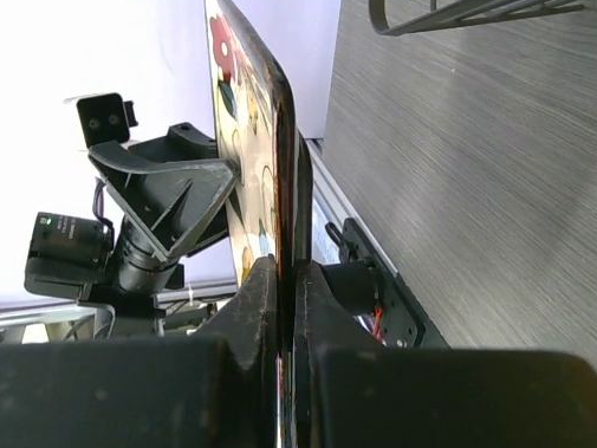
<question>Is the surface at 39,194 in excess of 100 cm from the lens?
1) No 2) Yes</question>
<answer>1</answer>
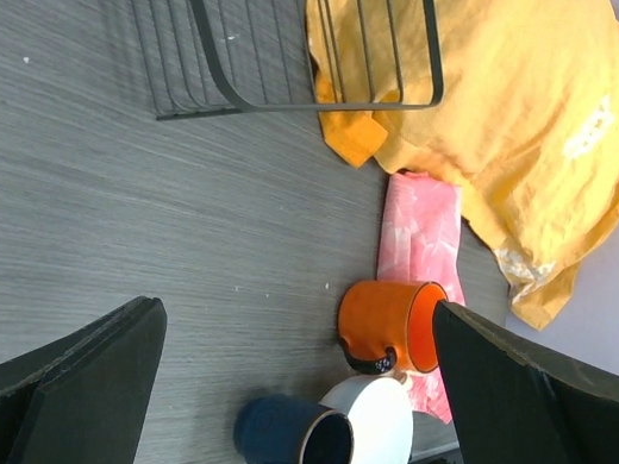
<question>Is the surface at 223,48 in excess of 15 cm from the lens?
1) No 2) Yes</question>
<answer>2</answer>
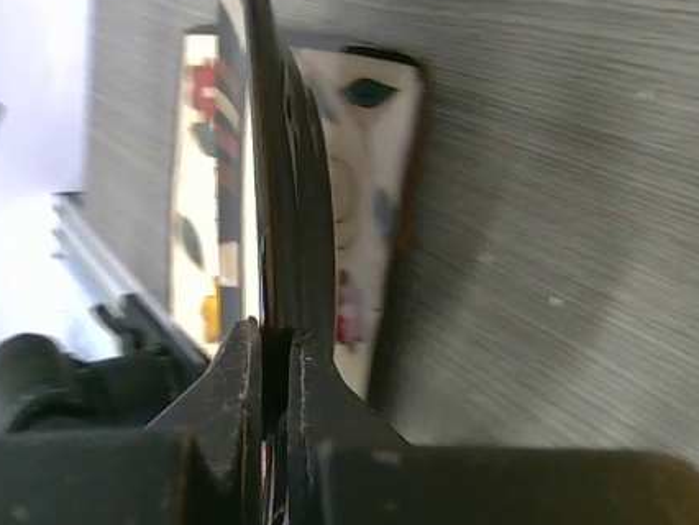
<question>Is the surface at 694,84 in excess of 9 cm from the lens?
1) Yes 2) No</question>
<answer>1</answer>
